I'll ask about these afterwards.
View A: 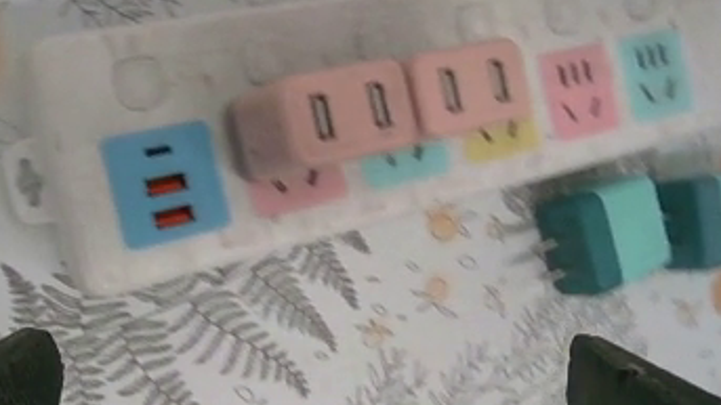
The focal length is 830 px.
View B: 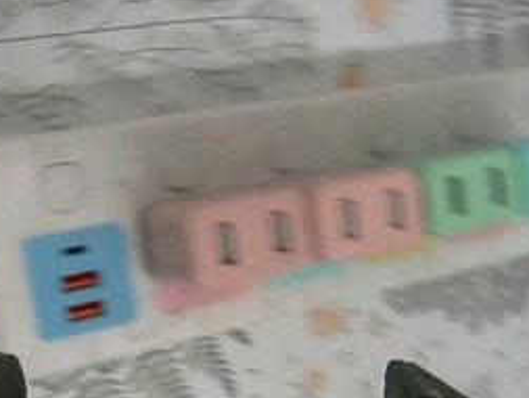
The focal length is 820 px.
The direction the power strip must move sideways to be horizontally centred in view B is right.
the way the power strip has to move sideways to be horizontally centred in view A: left.
